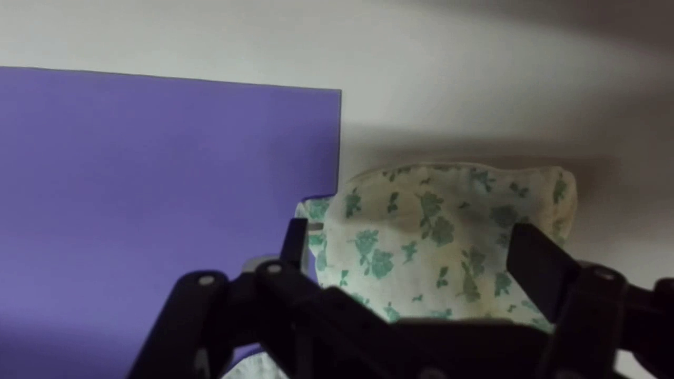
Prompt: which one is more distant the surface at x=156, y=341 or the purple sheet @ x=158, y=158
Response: purple sheet @ x=158, y=158

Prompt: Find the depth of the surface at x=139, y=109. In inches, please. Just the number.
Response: 8.2

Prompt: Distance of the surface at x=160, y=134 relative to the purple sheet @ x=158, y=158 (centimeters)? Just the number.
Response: 1.4

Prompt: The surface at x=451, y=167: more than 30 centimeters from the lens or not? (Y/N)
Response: N

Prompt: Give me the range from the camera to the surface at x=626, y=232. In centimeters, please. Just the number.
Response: 21.4

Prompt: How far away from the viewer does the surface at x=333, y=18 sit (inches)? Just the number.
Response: 7.7

